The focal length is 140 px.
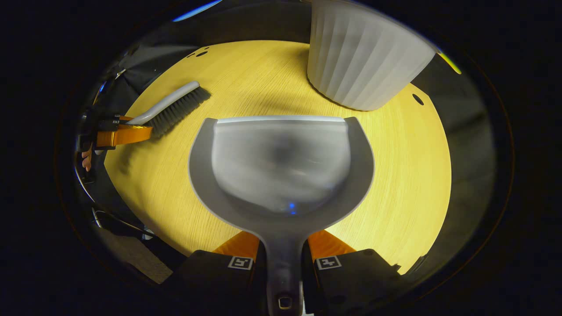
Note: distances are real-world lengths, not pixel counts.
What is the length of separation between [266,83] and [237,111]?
0.319 feet

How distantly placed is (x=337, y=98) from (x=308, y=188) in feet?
0.602

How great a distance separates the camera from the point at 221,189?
16.1cm

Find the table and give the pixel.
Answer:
(408, 175)

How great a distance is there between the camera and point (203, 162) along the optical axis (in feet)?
0.517

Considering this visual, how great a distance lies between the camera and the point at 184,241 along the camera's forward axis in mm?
161

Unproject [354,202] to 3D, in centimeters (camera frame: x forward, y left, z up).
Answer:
(12.2, -7.3, -4.7)

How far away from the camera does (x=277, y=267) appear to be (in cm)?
7.7

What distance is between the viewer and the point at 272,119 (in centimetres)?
18.1

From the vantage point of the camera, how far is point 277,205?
0.159 m

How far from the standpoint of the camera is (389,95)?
0.515ft

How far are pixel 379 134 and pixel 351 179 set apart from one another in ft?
0.449

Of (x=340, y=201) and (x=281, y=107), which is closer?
(x=340, y=201)

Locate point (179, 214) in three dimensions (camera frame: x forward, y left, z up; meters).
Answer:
(0.176, 0.173, -0.102)

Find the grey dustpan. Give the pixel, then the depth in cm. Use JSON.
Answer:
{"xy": [281, 162], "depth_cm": 17.8}

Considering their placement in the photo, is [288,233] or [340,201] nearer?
[288,233]

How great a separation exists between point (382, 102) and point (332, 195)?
20.8 centimetres

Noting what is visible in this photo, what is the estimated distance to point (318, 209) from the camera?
0.153 meters
